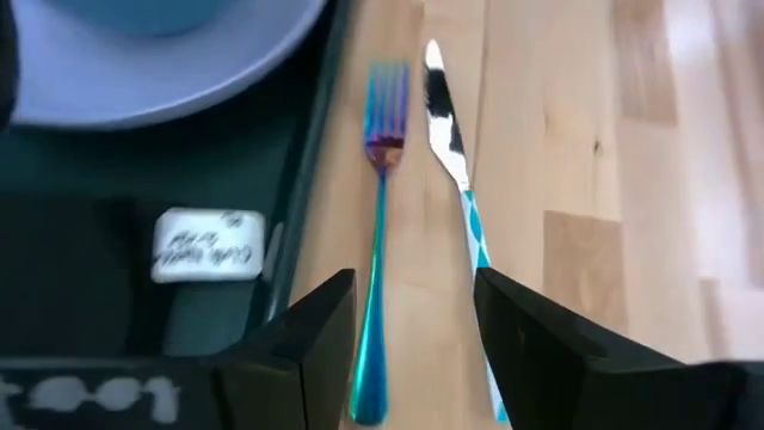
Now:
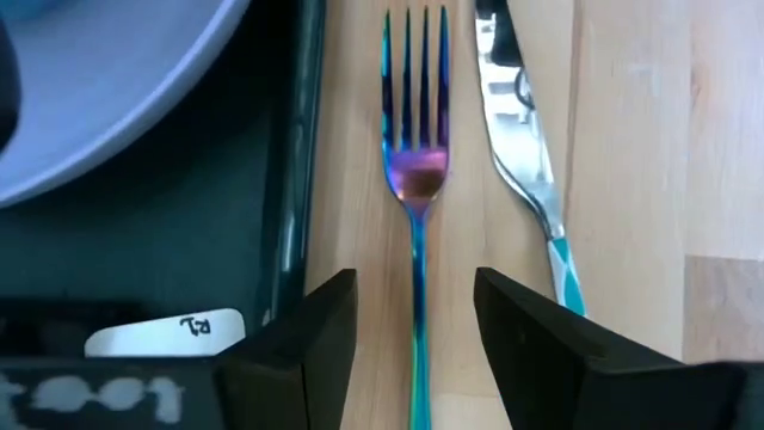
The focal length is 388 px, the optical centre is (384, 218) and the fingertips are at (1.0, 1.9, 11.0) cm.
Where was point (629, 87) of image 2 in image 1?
[510, 119]
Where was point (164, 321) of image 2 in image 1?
[210, 216]
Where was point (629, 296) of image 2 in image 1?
[510, 232]
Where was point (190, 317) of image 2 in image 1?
[228, 216]
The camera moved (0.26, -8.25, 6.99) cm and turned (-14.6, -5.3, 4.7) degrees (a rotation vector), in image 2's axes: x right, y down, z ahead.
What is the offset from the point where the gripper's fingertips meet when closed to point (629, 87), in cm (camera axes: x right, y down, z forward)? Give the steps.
In image 1: (510, 119)
Lens distortion: small
Corrected for the turn = (510, 119) rotated by (14.6, 5.3, -4.7) degrees = (554, -16)
Parallax in y = -16 - 87 = -103 px
Pixels from centre = -16 - 218 = -234 px
Depth = (focal length * move down - pixels from centre * move ahead) / parallax = (388 * (-8.25) - (-234) * 6.99) / (-103) = (-3201 - (-1635.66)) / (-103) = -1565.34 / (-103) = 15.2 cm
Right of the camera: about 9.8 cm
Down from the camera: about -5.2 cm
From the fingertips = (right, down, depth) - fingertips = (9.8, -5.2, 15.2) - (1.0, 1.9, 11.0) = (8.8, -7.1, 4.2) cm
If I closed now, would that point be between the fingertips? no
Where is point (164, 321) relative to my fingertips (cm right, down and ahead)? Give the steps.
In image 1: (210, 216)
Lens distortion: small
Corrected for the turn = (210, 216) rotated by (14.6, 5.3, -4.7) degrees = (244, 130)
Parallax in y = 130 - 321 = -191 px
Pixels from centre = 130 - 218 = -88 px
Depth = (focal length * move down - pixels from centre * move ahead) / parallax = (388 * (-8.25) - (-88) * 6.99) / (-191) = (-3201 - (-615.12)) / (-191) = -2585.88 / (-191) = 13.5 cm
Right of the camera = (x - centre x) * depth / focal length = (164 - 384) * 13.5 / 388 = -7.7 cm
Down from the camera = (y - centre y) * depth / focal length = (321 - 218) * 13.5 / 388 = 3.6 cm
From the fingertips = (right, down, depth) - fingertips = (-7.7, 3.6, 13.5) - (1.0, 1.9, 11.0) = (-8.7, 1.7, 2.5) cm
If I closed now, would that point be between the fingertips? no
